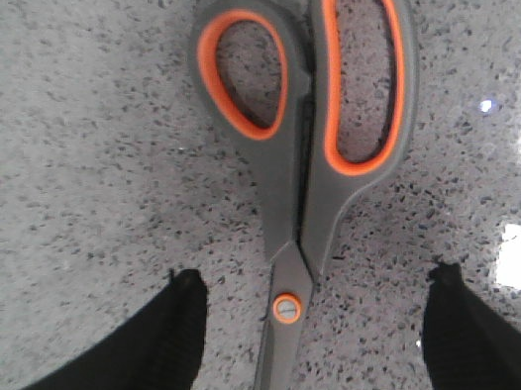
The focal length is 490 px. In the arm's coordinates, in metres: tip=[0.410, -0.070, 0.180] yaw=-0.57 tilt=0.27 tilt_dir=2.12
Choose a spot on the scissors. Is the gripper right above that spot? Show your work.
Scissors: pixel (302, 210)
Where the gripper would land: (356, 221)
Offset right in the picture ≈ -0.018 m
Offset up in the picture ≈ 0.005 m
Picture right, in the arm's axes = (cos(yaw), sin(yaw)) = (cos(-0.57), sin(-0.57)) = (0.842, -0.540)
Picture up, in the arm's axes = (-sin(yaw), cos(yaw)) = (0.540, 0.842)
Move = offset right × picture right + offset up × picture up = -0.018 × (0.842, -0.540) + 0.005 × (0.540, 0.842) = (-0.012, 0.014) m
New position = tip + move = (0.410, -0.070) + (-0.012, 0.014) = (0.398, -0.056) m
Length of the move = √((-0.012)² + 0.014²) = 0.018 m
Lined up (within 0.02 m)? 0.018 < 0.02, so yes
